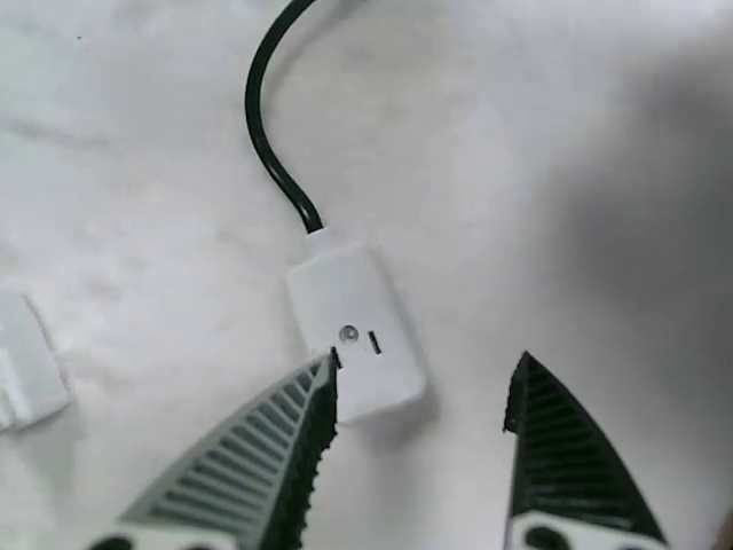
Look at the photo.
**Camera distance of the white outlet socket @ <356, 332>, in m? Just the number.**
0.152

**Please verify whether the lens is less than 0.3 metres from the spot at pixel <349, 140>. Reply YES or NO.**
YES.

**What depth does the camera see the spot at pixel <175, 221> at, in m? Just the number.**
0.175

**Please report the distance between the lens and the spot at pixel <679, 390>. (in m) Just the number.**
0.152

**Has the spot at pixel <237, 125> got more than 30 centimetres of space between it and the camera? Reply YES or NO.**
NO.

